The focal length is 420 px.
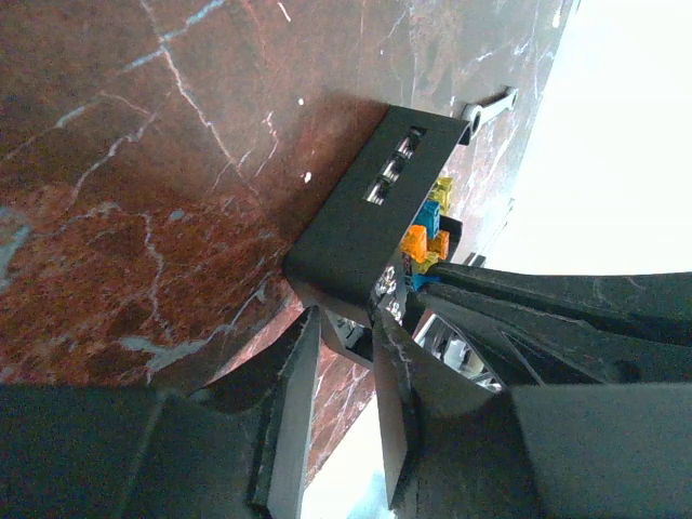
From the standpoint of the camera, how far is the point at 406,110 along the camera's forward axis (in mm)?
166

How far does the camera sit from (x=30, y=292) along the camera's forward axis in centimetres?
7.2

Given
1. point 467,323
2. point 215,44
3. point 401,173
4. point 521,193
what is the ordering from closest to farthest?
point 215,44 → point 401,173 → point 467,323 → point 521,193

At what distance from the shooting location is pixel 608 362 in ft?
0.438

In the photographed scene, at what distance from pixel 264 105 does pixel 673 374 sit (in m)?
0.138

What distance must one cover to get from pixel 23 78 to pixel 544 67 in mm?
554

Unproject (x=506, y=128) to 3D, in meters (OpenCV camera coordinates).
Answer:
(0.157, -0.131, 0.416)

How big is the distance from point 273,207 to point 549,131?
0.601 metres

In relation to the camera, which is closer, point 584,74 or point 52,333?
point 52,333

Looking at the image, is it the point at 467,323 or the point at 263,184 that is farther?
the point at 467,323

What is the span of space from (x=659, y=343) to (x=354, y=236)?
101mm

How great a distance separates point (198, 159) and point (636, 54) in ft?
2.021

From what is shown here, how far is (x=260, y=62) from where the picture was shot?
0.327 ft

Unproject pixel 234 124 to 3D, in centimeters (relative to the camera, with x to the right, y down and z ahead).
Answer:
(-2.7, -3.2, 9.9)

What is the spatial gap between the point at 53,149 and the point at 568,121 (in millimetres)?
656

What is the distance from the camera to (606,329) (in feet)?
0.482

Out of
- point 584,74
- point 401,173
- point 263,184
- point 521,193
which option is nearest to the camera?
point 263,184

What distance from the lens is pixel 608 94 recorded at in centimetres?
54.8

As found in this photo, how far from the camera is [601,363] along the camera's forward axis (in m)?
0.134

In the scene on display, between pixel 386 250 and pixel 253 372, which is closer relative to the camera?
pixel 253 372

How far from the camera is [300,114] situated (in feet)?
0.396

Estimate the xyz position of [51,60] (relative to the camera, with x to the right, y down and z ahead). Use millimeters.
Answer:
(-44, -30, 63)

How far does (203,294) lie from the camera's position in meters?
0.112
